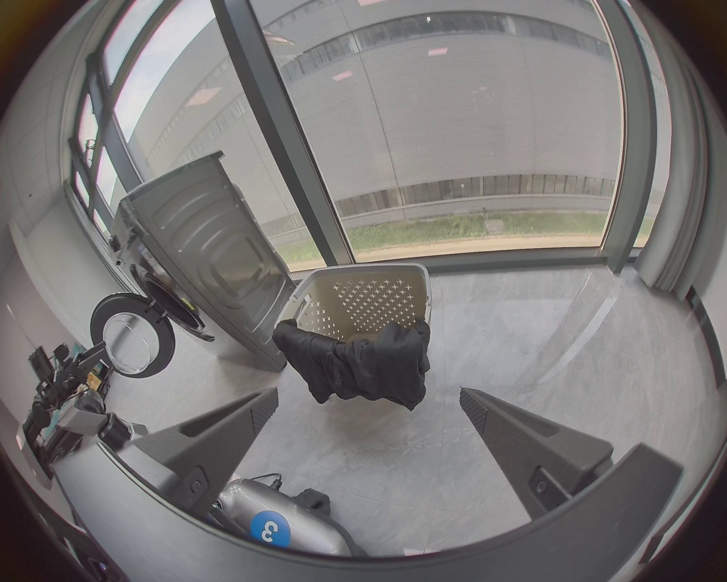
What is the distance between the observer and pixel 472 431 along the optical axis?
1.461 feet

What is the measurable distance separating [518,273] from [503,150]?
54.8 centimetres

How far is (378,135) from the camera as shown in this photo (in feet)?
2.061

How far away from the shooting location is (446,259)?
93.1 cm

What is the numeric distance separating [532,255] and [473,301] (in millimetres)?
423

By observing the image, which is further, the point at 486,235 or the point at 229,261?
the point at 486,235

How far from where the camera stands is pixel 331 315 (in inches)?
27.33

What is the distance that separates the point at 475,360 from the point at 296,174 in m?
0.929

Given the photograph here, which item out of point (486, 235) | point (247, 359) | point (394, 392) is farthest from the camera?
point (486, 235)

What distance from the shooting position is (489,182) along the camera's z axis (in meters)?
0.656

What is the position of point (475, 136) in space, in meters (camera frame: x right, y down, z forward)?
(0.410, -0.573, 0.547)

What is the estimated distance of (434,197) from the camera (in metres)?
0.765

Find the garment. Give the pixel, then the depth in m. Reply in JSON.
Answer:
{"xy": [356, 363], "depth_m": 0.367}

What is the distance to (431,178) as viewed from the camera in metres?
0.708

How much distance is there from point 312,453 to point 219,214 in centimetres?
84.8

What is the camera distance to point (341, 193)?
835mm

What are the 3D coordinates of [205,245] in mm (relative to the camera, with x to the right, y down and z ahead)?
(-488, -142, 498)

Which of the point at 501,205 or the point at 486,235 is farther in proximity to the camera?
the point at 486,235
